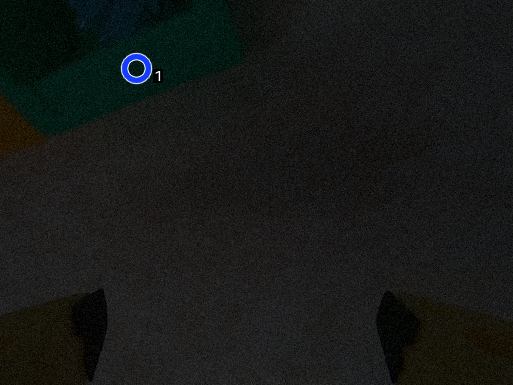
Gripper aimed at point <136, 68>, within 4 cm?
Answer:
No
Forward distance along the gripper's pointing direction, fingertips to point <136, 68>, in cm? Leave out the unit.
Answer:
9.8
